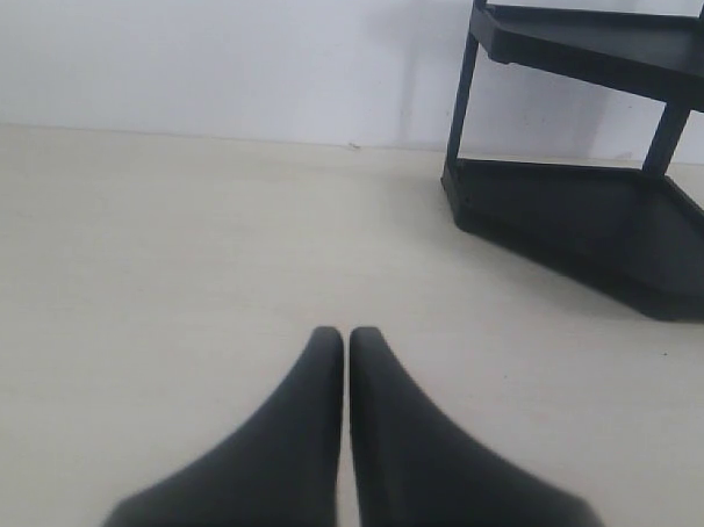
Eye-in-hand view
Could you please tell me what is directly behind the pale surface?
A plain whitish wall

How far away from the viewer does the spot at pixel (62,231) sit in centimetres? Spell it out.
Forty-nine centimetres

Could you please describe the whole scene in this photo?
A pale, mostly empty surface stretches out in front of a plain whitish wall. A black two-level unit with thin uprights stands at the right, partly out of view. Two dark gripper fingers reach in from the bottom edge.

